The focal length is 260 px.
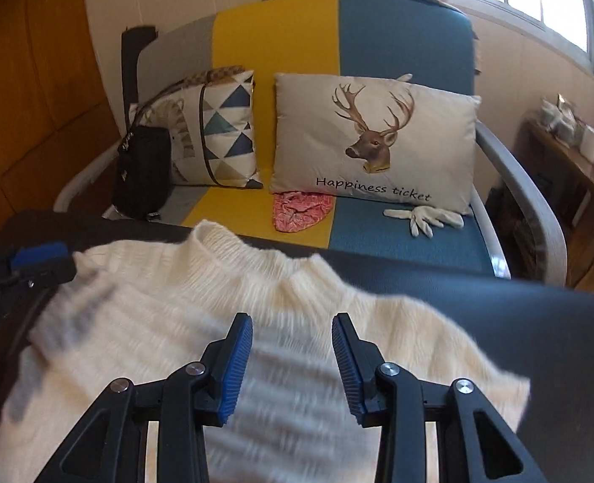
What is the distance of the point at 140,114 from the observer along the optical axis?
0.651m

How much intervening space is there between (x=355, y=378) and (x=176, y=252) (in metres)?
0.223

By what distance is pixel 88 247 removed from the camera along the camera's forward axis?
303mm

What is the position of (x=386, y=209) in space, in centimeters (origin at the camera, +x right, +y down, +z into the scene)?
(21.0, -7.7, 58.2)

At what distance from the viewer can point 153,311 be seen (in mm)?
184

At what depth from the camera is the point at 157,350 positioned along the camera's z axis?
0.160 meters

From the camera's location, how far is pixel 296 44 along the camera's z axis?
0.537 m

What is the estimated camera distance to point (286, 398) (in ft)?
0.443

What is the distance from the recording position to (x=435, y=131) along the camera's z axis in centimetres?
47.3

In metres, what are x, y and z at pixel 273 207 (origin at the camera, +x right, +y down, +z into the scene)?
(-0.057, -0.082, 0.624)

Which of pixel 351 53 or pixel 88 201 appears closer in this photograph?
pixel 351 53

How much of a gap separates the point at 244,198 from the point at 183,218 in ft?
0.561

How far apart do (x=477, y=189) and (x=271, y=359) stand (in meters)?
1.182

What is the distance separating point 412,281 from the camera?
0.727ft

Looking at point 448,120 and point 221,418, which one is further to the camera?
point 448,120

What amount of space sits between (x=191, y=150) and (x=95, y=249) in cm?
46.6

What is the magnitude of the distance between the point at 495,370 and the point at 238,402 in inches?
7.35

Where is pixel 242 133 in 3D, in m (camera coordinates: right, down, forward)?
(-0.137, -0.276, 0.614)

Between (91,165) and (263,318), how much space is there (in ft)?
2.772

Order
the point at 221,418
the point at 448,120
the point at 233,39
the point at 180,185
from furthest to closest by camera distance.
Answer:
the point at 180,185 > the point at 233,39 > the point at 448,120 > the point at 221,418

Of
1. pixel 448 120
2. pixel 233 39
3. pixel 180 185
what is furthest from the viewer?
pixel 180 185

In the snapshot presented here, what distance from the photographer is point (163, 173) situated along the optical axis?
0.651 m
